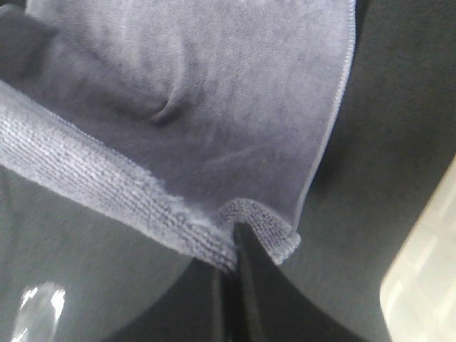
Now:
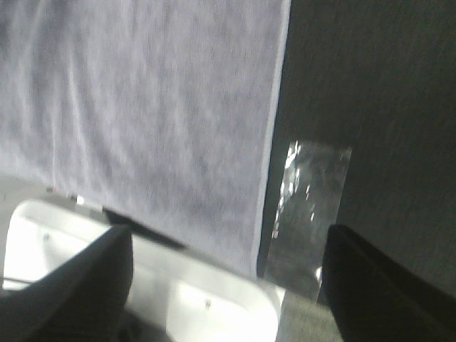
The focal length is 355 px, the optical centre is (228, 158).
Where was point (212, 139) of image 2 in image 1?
out of view
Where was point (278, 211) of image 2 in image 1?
out of view
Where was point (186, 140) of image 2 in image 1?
out of view
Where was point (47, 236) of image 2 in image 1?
out of view
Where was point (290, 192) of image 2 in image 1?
out of view
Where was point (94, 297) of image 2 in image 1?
on the gripper
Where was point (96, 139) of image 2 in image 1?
out of view
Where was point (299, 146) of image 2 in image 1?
out of view
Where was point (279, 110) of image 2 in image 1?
out of view
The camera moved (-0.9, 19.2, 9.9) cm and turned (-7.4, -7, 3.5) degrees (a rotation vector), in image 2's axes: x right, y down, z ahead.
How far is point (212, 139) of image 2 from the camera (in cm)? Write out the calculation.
In image 1: out of view, so can't triangulate
Estimated depth ≈ 28.4 cm
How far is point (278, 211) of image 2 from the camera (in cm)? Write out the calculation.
In image 1: out of view, so can't triangulate
Estimated depth ≈ 28.0 cm
